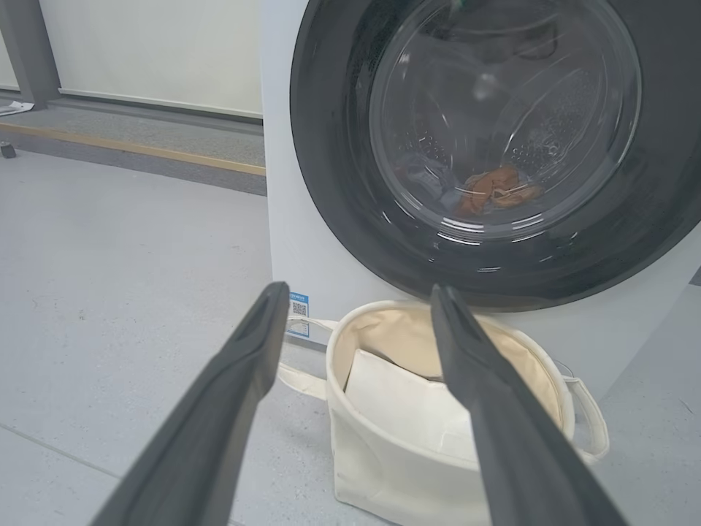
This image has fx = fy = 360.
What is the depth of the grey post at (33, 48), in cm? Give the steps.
Actual size ≈ 17.3 cm
Endpoints: (8, 56), (50, 44)
Size in pixels = √((50 − 8)² + (56 − 44)²) = 44 px
Depth = focal length × actual size ÷ size in pixels = 360 × 17.3 ÷ 44 = 141.5 cm
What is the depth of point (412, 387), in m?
0.56
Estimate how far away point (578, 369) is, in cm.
55.7
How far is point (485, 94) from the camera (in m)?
0.45
